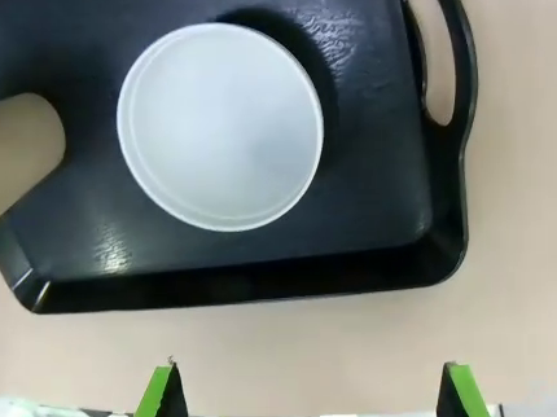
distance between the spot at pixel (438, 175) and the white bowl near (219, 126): 13.4 centimetres
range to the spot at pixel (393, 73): 26.0 centimetres
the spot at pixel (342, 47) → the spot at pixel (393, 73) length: 3.3 centimetres
